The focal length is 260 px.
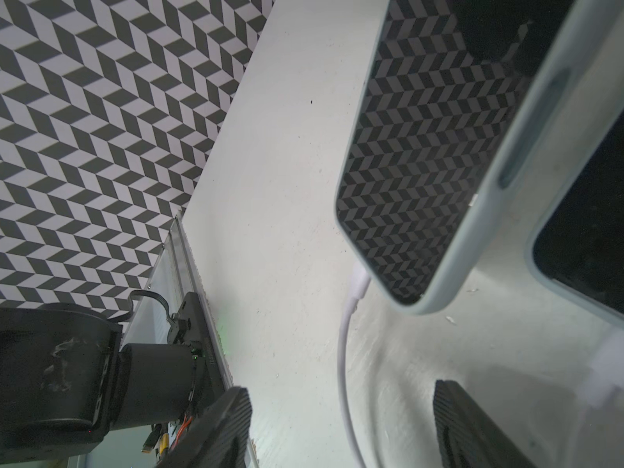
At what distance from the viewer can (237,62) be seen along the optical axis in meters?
0.409

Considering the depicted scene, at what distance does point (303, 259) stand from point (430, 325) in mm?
103

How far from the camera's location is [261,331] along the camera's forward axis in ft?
0.705

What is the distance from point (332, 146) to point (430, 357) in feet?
0.509

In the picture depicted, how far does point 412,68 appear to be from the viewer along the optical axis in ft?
0.329

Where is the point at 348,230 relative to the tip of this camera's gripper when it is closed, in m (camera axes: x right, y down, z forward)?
(0.015, -0.055, 0.020)

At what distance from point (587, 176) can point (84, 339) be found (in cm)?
28.6

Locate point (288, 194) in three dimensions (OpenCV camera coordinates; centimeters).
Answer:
(-2.1, -3.3, 24.0)

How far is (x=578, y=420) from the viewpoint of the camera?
0.084 m

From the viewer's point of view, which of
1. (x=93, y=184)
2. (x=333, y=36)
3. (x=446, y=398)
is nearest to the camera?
(x=446, y=398)

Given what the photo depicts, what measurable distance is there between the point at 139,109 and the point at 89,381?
1.135 feet

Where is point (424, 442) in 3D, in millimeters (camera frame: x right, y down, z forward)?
(50, 86, 113)

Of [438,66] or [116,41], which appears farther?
[116,41]

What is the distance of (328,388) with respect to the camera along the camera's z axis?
0.512 feet

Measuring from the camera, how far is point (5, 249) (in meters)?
0.384

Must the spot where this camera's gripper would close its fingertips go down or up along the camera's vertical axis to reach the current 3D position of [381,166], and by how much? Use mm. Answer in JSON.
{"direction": "up", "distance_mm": 80}

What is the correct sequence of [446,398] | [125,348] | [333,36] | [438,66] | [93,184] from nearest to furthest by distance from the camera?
[446,398] → [438,66] → [125,348] → [333,36] → [93,184]

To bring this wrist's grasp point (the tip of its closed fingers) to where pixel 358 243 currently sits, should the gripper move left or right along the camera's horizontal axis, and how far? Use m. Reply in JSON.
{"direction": "right", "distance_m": 0.019}

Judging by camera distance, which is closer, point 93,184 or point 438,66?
point 438,66

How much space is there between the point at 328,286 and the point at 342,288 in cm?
1.2

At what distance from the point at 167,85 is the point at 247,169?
0.195 m

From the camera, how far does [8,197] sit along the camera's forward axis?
35.9cm

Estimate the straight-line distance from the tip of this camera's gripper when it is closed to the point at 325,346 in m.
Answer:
0.073

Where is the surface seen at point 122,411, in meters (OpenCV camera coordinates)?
(-0.137, 0.119, 0.186)

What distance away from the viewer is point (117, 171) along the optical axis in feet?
1.322

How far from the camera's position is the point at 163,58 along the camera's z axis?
36.7 cm
